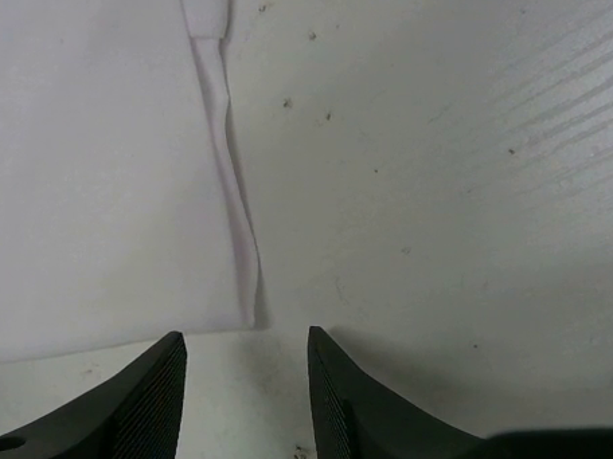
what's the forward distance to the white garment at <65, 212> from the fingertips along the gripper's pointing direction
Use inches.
Approximately 3.6 in.
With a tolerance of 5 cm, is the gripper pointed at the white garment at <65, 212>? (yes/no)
no
